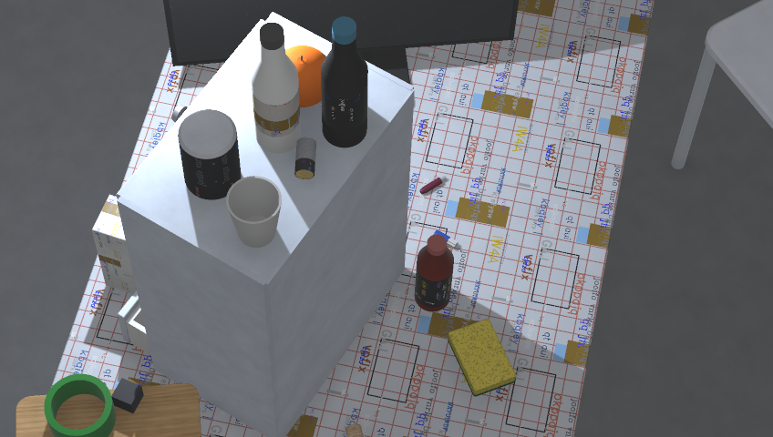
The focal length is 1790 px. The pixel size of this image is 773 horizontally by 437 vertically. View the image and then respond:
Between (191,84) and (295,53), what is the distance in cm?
71.3

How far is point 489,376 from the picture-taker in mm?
2744

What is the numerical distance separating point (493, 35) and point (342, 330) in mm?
598

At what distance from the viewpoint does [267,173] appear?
234.9 cm

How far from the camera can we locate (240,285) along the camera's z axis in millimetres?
2310

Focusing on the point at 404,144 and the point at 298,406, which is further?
the point at 298,406

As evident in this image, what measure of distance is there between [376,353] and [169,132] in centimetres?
58.5

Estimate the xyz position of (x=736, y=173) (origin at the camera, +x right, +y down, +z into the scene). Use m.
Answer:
(0.744, -0.096, 3.808)

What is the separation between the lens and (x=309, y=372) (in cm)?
265.8

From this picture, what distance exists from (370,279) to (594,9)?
2.413 feet

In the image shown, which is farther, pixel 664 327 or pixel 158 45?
pixel 158 45

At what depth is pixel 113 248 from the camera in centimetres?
271.6

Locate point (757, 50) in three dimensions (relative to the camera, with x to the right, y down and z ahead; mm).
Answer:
(705, -320, 3406)

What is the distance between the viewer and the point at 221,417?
273.1 cm

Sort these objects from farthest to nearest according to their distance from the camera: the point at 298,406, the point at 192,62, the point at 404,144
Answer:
the point at 192,62, the point at 298,406, the point at 404,144

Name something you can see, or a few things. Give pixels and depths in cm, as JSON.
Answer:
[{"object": "bottle", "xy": [344, 87], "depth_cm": 224.9}, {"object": "battery", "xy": [305, 158], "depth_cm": 233.0}]

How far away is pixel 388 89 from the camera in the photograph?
7.934 ft

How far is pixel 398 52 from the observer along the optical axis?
3.064 metres
